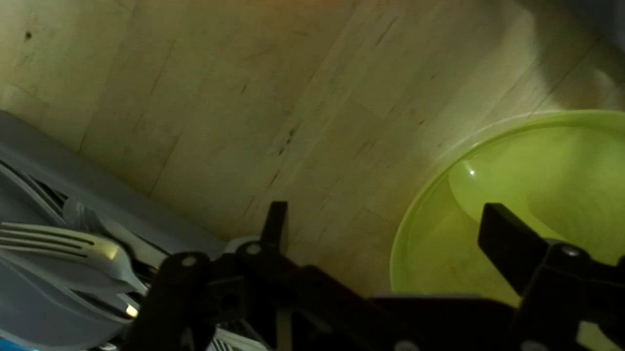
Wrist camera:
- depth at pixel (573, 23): 17.9 cm
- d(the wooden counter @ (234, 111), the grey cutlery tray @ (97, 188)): 8.2 cm
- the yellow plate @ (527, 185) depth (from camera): 21.3 cm
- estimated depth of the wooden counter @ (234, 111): 20.3 cm
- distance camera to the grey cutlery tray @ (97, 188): 18.8 cm
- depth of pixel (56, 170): 17.9 cm
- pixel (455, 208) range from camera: 22.5 cm
